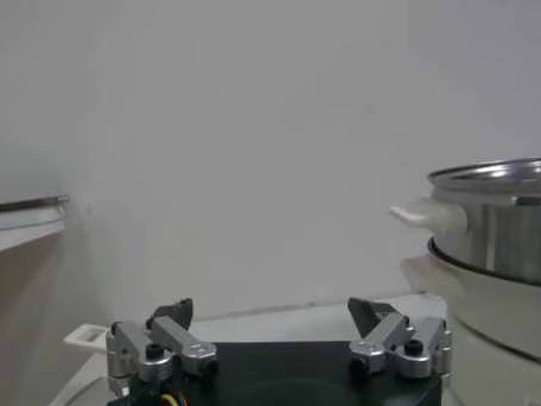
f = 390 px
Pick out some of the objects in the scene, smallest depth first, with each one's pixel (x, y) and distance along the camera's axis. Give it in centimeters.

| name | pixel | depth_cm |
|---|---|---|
| white plastic object | [443, 219] | 31.4 |
| white plastic object | [87, 337] | 45.0 |

